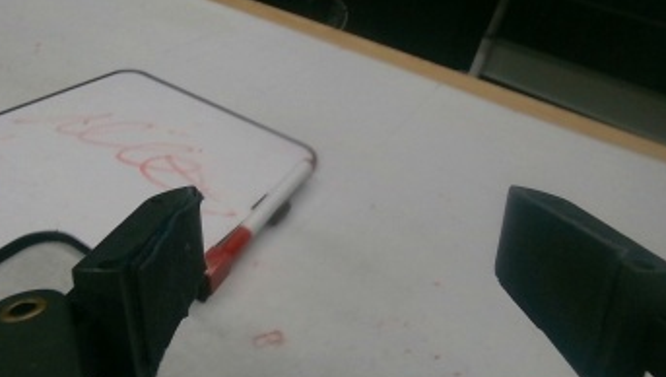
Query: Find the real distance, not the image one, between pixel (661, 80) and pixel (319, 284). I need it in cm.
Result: 160.5
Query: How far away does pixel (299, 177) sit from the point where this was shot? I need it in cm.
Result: 28.5
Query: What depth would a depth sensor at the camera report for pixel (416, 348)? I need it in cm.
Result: 20.3
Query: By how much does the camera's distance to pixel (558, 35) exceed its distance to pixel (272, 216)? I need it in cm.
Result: 121.3
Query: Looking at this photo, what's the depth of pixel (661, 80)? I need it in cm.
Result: 137.6
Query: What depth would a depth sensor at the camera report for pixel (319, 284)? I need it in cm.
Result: 22.4
